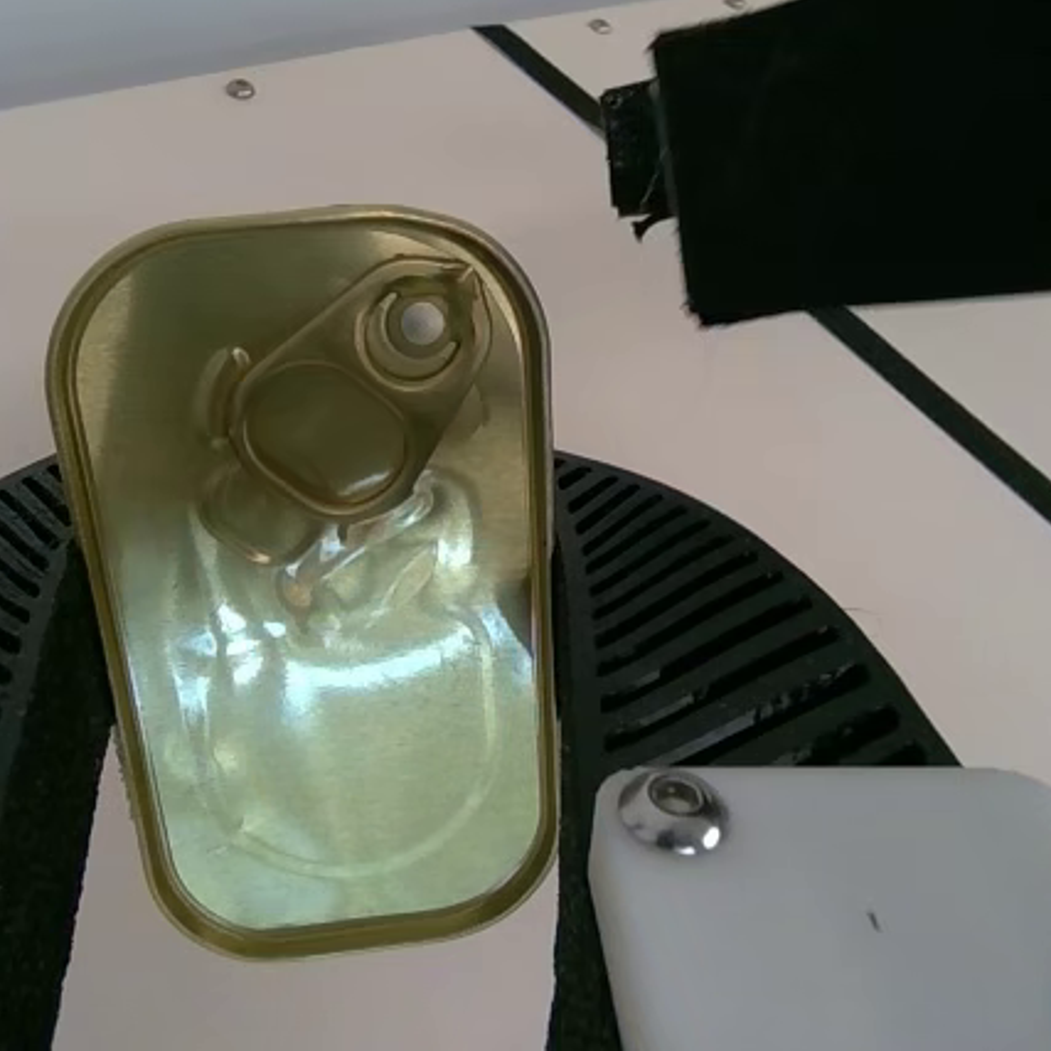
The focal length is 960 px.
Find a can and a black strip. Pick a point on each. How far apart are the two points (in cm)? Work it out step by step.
Can: at (301, 404), depth ~ 10.5 cm
Black strip: at (1012, 471), depth ~ 41.5 cm
Gap in the image plane ~ 27.7 cm
Depth gap = 41.5 - 10.5 = 31.0 cm
Straight-line distance = sqrt(gap in the image plane**2 + depth gap**2) = sqrt(27.7**2 + 31.0**2) = 41.6 cm
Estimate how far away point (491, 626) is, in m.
0.111
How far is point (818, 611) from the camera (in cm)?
9.6
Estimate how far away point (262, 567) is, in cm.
10.9
